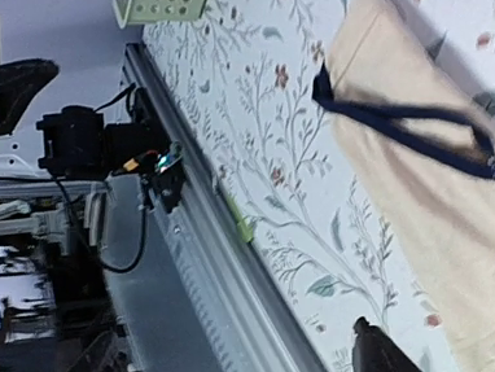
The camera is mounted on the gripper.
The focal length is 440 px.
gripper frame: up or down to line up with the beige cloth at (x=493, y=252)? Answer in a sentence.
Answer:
In the end effector's frame, the vertical direction toward the beige cloth at (x=493, y=252) is down.
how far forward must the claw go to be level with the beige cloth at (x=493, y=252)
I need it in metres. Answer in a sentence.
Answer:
Ignoring sideways offset, the beige cloth at (x=493, y=252) is ahead of the fingertips along the gripper's axis by 0.062 metres.
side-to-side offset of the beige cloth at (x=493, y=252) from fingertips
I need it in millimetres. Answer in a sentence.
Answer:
The horizontal offset in the image from the tool tip to the beige cloth at (x=493, y=252) is 111 millimetres to the right.
